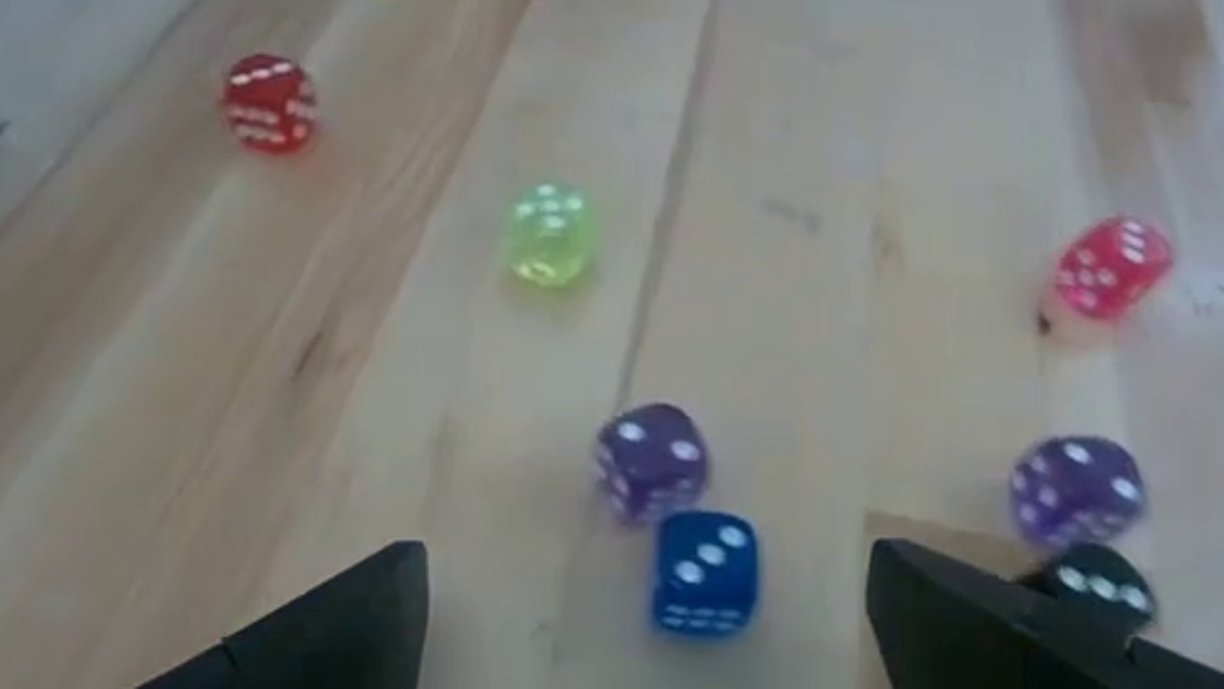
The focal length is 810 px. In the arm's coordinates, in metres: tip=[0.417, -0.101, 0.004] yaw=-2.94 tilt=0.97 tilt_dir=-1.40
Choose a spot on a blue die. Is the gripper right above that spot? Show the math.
Blue die: at (704, 576)
Spot straight below the gripper: (661, 574)
Gap right in the image ≈ 0.006 m
Gap up in the image ≈ -0.002 m
Image right, in the arm's axes = (cos(yaw), sin(yaw)) = (cos(-2.94), sin(-2.94)) = (-0.980, -0.200)
Image up, in the arm's axes = (-sin(yaw), cos(yaw)) = (0.200, -0.980)
Move = gap right · image right + gap up · image up = 0.006 · (-0.980, -0.200) + (-0.002) · (0.200, -0.980) = (-0.006, 0.001) m
Goal = tip + move = (0.417, -0.101) + (-0.006, 0.001) = (0.411, -0.100) m
Length of the move = √((-0.006)² + 0.001²) = 0.006 m
Lined up (within 0.02 m)? 0.006 < 0.02, so yes
